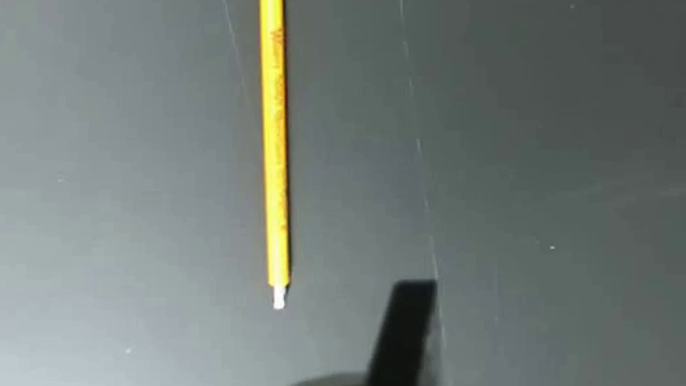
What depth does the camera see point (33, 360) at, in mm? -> Close to 412 millimetres.
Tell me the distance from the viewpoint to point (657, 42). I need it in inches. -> Depth: 15.3 inches.
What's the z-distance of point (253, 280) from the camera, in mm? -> Looks like 409 millimetres.
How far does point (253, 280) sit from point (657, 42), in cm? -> Close to 19.6 centimetres.
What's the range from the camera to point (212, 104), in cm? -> Roughly 38.1 centimetres from the viewpoint.
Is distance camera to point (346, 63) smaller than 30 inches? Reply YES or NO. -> YES
